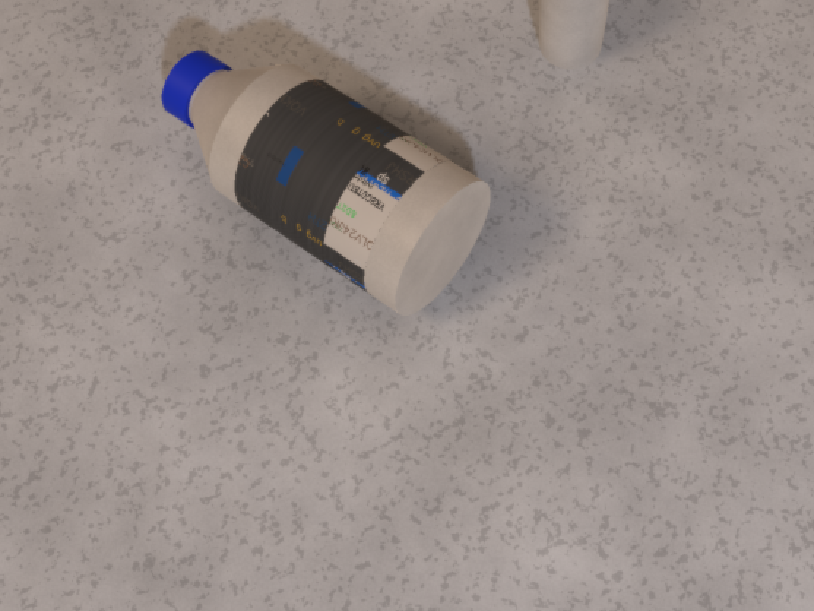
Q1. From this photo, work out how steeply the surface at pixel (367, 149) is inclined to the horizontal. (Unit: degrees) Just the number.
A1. 9

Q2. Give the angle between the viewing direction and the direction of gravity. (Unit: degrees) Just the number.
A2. 26

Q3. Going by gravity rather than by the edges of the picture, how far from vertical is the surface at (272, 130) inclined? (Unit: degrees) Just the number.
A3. 72

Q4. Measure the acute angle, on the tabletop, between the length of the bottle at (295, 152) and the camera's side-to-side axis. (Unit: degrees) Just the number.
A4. 38

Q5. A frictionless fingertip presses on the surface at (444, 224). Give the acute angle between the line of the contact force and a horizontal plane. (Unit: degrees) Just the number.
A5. 0

